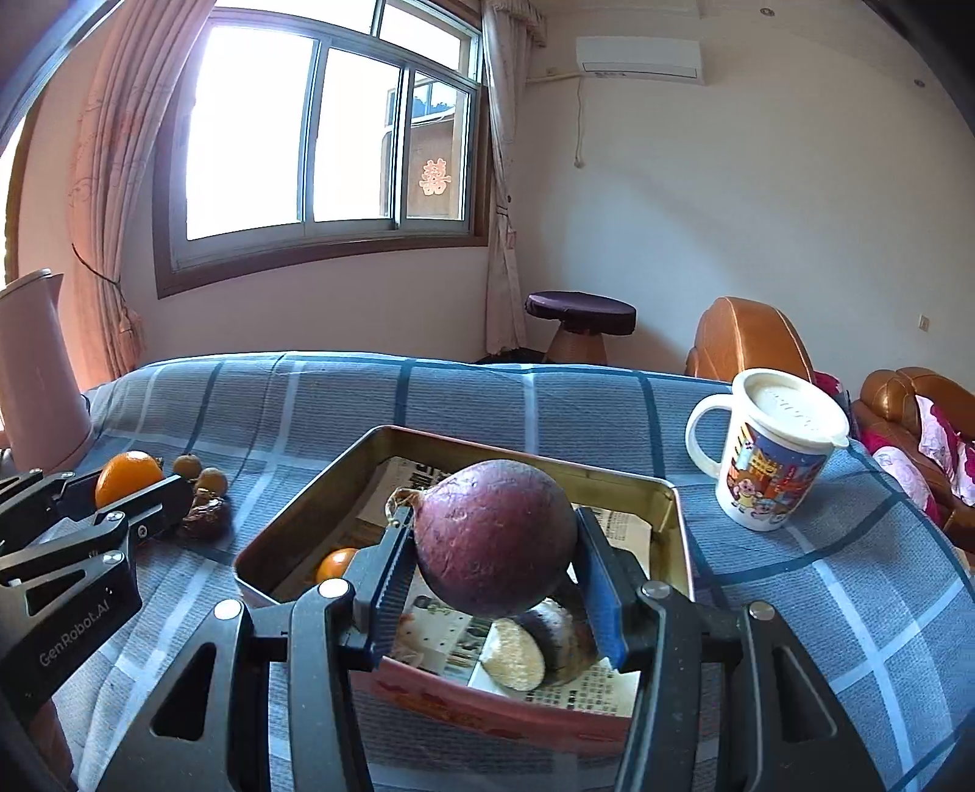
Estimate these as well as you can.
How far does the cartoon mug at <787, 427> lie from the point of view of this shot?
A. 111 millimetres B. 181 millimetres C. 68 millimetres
B
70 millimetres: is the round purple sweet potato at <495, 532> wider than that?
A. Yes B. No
B
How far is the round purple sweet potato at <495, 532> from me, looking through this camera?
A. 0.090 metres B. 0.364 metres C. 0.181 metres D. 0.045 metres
A
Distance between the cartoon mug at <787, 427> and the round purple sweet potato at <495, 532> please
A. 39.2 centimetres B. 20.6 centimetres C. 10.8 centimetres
B
